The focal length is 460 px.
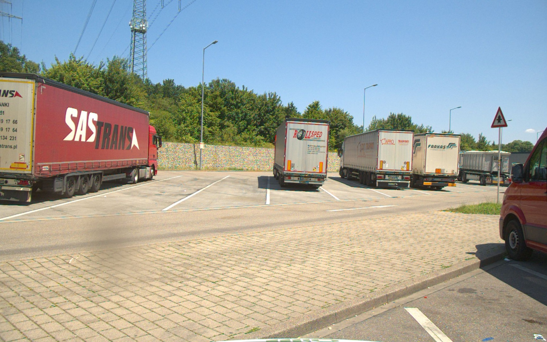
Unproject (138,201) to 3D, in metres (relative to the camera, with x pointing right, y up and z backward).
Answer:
(-5.31, -1.22, -17.57)

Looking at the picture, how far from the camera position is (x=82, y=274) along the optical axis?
18.9ft

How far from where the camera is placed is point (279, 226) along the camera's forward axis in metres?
11.5

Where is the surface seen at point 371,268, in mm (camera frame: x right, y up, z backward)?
(1352, -1394, -6685)

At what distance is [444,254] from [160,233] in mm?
5719

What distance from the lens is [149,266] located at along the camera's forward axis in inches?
248

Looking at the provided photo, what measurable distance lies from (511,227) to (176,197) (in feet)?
46.7

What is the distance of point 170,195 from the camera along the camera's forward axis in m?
20.9

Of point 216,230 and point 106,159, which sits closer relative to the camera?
point 216,230

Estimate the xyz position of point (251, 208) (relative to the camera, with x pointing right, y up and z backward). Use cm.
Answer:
(-97, -140, -1678)

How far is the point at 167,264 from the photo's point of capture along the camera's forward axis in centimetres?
633

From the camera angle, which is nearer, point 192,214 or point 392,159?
point 192,214

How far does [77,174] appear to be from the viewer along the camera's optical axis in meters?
18.0

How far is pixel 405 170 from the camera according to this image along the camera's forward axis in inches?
1264

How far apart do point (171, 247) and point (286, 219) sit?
5965 mm

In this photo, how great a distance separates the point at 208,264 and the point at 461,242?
5218 millimetres

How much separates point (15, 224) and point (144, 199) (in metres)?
7.33

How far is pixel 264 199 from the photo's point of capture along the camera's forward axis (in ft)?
67.2

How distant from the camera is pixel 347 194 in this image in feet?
84.6

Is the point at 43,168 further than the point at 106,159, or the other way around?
the point at 106,159

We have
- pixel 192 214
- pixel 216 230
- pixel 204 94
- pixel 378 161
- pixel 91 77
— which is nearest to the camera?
pixel 216 230

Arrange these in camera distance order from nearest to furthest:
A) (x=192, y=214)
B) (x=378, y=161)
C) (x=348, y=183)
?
(x=192, y=214) → (x=378, y=161) → (x=348, y=183)

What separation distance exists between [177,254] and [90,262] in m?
1.31
